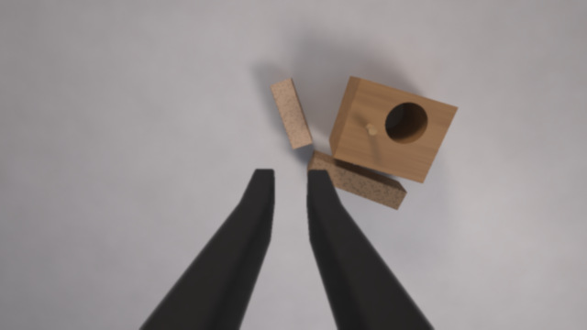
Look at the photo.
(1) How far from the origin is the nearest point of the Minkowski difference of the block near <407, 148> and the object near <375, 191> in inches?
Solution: 0.6
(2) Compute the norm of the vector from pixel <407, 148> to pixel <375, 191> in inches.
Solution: 2.5
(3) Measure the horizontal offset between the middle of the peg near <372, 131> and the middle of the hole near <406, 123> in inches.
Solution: 1.1
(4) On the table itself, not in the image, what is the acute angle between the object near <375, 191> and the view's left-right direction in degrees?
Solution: 20
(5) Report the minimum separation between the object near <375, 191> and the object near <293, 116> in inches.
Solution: 0.5
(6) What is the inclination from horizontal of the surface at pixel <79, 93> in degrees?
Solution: 0
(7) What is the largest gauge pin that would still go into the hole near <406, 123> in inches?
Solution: 1.3
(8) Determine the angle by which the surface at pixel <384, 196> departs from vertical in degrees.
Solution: 90
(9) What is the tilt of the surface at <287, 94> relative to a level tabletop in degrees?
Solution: 0
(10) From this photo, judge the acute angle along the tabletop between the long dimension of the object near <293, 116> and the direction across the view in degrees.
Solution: 71
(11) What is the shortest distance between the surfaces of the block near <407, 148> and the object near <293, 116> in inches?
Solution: 0.7
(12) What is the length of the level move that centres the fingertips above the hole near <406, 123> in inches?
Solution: 3.3
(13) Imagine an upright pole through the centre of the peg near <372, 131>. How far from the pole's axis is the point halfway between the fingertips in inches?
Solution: 2.2
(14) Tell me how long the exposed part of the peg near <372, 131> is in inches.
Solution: 0.5
